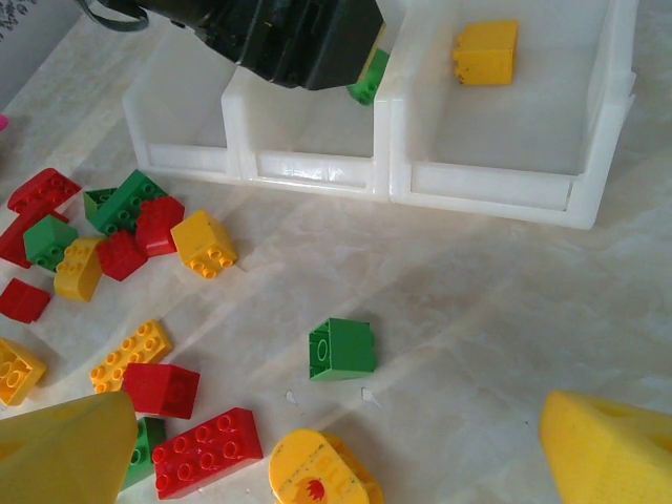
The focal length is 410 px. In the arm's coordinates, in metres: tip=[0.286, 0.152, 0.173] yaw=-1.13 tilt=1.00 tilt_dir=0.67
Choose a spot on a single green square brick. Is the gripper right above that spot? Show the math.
Single green square brick: at (341, 349)
Going straight down, the gripper lands at: (434, 456)
Error right in the picture ≈ -0.044 m
Error up in the picture ≈ 0.057 m
Picture right, in the arm's axes = (cos(yaw), sin(yaw)) = (cos(-1.13), sin(-1.13)) = (0.427, -0.904)
Picture up, in the arm's axes = (-sin(yaw), cos(yaw)) = (0.904, 0.427)
Move = error right · picture right + error up · picture up = -0.044 · (0.427, -0.904) + 0.057 · (0.904, 0.427) = (0.033, 0.064) m
New position = tip + move = (0.286, 0.152) + (0.033, 0.064) = (0.319, 0.216) m
Length of the move = √(0.033² + 0.064²) = 0.072 m
Lined up (within 0.02 m)? 0.072 ≥ 0.02, so no
